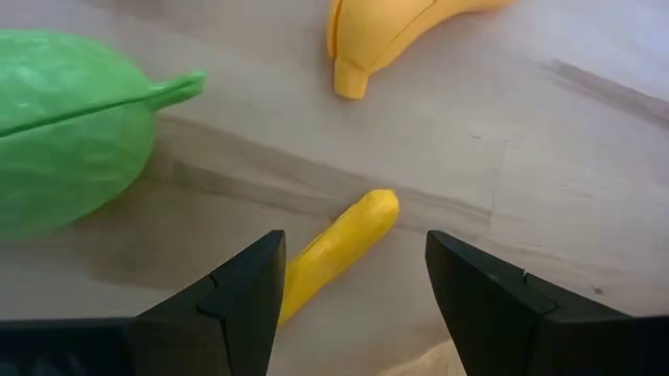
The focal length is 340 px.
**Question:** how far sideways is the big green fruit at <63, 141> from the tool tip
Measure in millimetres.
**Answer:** Left by 73 mm.

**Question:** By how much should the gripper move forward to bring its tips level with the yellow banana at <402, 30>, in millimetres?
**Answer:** ~37 mm.

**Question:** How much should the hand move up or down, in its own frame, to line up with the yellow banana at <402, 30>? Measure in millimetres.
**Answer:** Up by 65 mm.

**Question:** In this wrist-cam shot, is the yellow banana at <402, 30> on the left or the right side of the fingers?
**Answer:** Right.

